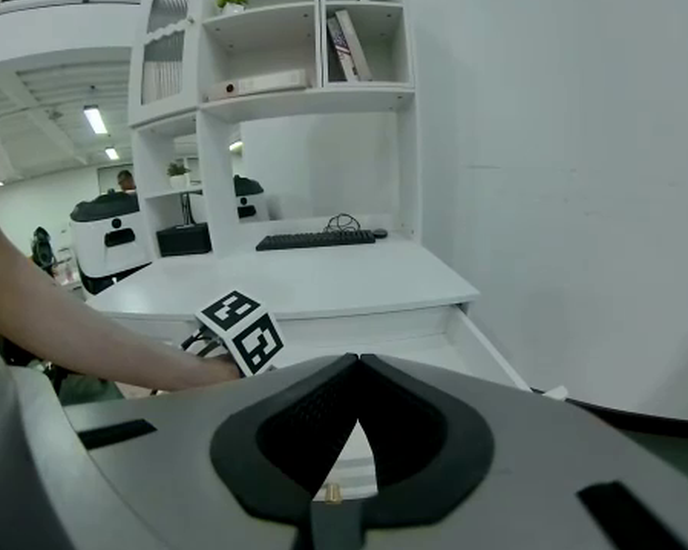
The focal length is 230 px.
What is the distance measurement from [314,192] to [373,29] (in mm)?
918

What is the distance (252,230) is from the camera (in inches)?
36.59

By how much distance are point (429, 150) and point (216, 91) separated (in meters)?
0.813

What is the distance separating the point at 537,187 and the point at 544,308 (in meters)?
0.464

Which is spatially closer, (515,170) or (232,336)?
(232,336)

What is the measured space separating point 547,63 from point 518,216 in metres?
0.565

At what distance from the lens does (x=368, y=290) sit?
486 mm

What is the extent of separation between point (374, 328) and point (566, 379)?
950mm

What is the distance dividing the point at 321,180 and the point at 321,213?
20.5cm

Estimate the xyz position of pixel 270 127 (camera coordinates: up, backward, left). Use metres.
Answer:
(1.034, -1.438, 0.553)

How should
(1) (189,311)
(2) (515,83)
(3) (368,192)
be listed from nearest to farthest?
(1) (189,311) < (2) (515,83) < (3) (368,192)

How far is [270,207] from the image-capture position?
68.07 inches

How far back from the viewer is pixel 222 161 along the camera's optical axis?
2.468 feet

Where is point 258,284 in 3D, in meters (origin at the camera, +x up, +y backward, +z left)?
(-0.025, -0.555, 0.207)

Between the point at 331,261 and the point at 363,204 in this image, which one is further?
the point at 363,204

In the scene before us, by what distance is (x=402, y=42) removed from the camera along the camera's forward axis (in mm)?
520

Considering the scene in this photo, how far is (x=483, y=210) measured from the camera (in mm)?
765

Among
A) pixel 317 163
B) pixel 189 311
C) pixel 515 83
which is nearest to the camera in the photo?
pixel 189 311

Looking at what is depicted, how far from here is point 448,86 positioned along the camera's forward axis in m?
0.667

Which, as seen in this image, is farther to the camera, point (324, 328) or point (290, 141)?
point (290, 141)

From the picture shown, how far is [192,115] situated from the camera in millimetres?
572

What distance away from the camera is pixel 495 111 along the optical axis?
59.6 cm

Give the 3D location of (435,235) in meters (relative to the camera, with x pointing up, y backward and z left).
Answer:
(0.165, -0.936, -0.393)
